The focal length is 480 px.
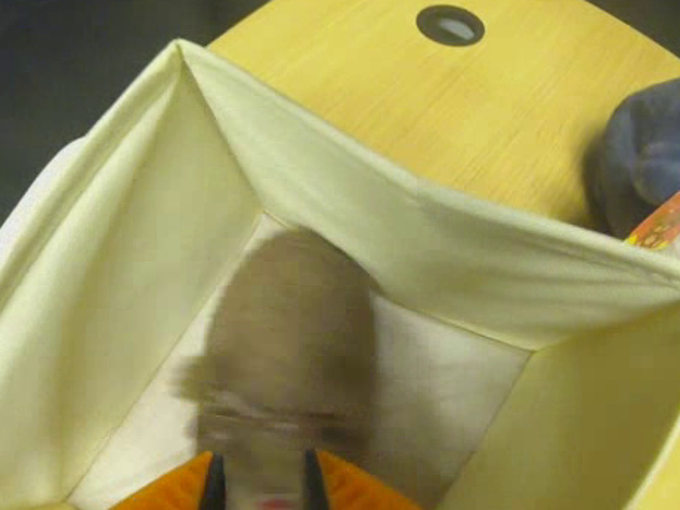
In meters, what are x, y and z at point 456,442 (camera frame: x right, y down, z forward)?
(0.068, 0.118, 0.246)

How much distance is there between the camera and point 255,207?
273 millimetres

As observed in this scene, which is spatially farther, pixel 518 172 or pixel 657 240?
pixel 518 172

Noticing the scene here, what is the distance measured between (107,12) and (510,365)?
28.93 inches

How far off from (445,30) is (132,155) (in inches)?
12.83

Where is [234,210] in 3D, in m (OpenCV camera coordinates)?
(-0.056, -0.028, 0.254)

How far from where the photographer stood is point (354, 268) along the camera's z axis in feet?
0.79

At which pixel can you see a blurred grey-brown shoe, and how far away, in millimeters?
(289, 346), 210 millimeters

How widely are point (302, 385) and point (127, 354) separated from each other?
9.7 cm

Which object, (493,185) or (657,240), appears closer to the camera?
(657,240)

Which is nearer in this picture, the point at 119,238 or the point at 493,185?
the point at 119,238

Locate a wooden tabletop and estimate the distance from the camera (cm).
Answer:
(429, 87), 35.0 cm

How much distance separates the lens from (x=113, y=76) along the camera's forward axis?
2.233 feet

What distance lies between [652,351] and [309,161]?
5.66 inches

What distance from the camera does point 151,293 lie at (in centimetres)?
22.3

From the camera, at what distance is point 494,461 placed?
21.1 cm

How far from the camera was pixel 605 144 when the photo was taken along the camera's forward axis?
254 millimetres

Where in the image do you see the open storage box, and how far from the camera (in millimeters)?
(74, 309), 171 millimeters

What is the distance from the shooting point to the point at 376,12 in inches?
15.17

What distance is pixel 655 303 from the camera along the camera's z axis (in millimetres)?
135
